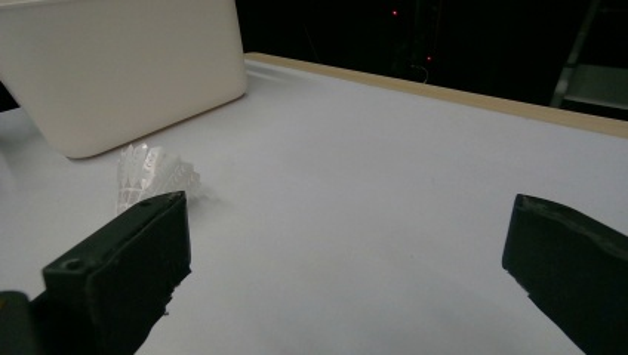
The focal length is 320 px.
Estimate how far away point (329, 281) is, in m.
0.19
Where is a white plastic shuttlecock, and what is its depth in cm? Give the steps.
Pixel: (156, 173)
Edges: (118, 181), (191, 164)
Size in the image = √((191 - 118)² + (181 - 164)²) = 75 px
Actual size ≈ 5.2 cm
Distance = focal length · actual size / size in the image = 320 · 5.2 / 75 = 22.2 cm
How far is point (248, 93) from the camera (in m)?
0.46
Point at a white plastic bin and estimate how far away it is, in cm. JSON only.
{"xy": [119, 65], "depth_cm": 32.1}
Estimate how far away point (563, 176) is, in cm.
25.1
